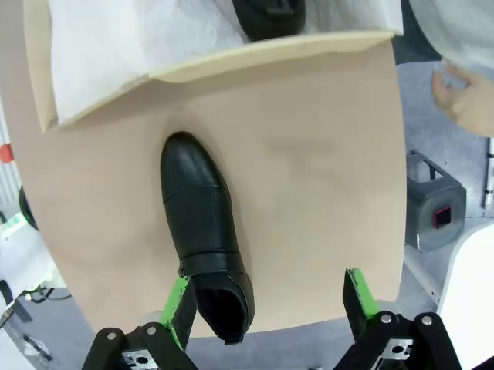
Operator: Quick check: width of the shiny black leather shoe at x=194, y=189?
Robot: 0.07 meters.
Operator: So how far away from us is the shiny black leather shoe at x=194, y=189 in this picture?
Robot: 0.31 meters.
